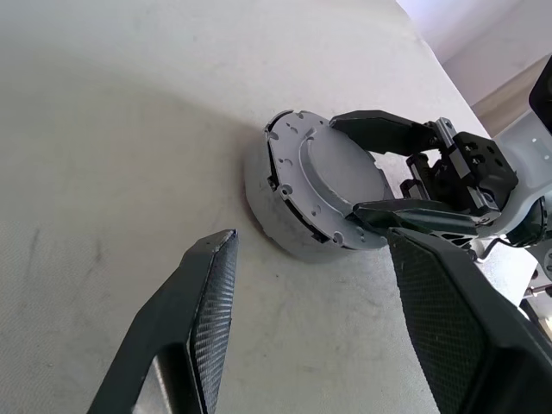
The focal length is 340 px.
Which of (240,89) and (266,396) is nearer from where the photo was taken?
(266,396)

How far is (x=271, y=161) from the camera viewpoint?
171mm

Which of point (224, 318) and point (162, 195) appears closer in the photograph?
point (224, 318)

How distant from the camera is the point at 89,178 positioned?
13.7 centimetres

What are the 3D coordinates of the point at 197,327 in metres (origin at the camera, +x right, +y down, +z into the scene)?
(-0.014, 0.022, 0.063)

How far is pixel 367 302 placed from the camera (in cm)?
19.8

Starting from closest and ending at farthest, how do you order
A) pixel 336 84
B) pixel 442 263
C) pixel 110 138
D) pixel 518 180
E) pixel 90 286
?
pixel 442 263 → pixel 90 286 → pixel 110 138 → pixel 518 180 → pixel 336 84

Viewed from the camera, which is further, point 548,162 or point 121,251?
point 548,162

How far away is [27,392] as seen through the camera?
0.10 metres

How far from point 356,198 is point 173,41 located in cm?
14.2

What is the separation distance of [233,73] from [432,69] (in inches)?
15.37

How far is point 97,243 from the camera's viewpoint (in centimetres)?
12.8

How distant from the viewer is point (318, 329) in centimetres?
16.9

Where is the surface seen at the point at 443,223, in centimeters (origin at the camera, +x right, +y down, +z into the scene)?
(8.5, 0.8, 17.0)

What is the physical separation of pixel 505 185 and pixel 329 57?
196 mm

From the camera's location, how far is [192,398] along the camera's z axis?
6.4 centimetres

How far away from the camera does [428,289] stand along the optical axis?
0.249 feet

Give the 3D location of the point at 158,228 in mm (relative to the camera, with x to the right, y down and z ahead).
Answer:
(-50, 8, 145)

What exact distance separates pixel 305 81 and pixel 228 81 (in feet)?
0.26

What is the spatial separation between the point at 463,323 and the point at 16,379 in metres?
0.12

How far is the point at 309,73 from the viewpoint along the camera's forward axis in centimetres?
27.6

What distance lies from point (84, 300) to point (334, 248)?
110mm

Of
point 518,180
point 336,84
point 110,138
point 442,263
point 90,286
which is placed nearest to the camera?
point 442,263
